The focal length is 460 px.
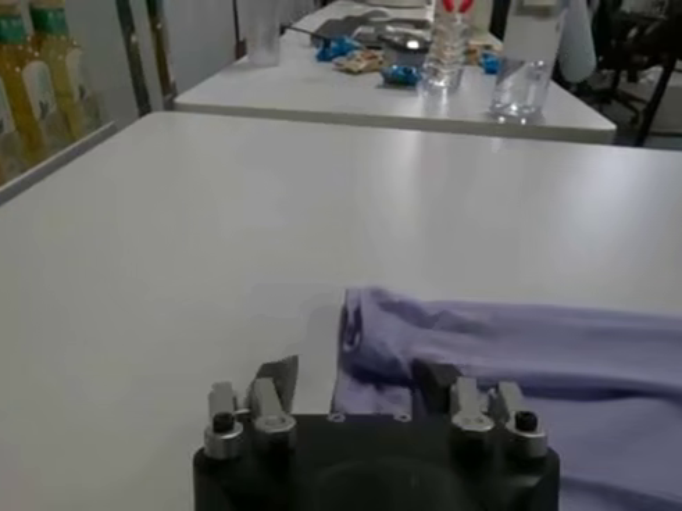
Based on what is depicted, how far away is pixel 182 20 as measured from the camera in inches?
83.94

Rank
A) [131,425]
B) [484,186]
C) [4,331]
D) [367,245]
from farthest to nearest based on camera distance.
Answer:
[484,186], [367,245], [4,331], [131,425]

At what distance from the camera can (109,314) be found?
0.256 m

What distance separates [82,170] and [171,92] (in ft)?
1.008

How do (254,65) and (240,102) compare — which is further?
(254,65)

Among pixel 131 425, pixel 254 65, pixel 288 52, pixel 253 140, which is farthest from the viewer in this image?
pixel 288 52

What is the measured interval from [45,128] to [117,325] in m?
0.461

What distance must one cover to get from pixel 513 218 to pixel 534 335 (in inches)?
5.95

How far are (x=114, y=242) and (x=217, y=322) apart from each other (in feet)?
0.392

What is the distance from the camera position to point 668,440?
20.1 cm

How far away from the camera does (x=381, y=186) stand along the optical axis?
418 millimetres

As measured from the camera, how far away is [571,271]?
317 mm

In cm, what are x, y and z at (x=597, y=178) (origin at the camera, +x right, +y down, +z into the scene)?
(25.4, -7.6, 45.7)

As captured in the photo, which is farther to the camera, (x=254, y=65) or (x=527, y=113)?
(x=254, y=65)

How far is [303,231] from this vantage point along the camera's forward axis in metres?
0.345

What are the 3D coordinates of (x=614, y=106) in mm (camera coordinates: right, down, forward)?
(2117, -1154, 3576)

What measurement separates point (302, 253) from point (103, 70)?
1.667 meters

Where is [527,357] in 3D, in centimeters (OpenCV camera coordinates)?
(9.7, 5.3, 24.0)

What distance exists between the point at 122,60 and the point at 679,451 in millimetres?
1980

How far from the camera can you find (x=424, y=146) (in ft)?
1.666

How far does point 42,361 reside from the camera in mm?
224

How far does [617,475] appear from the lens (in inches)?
7.30

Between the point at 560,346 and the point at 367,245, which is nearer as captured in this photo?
the point at 560,346
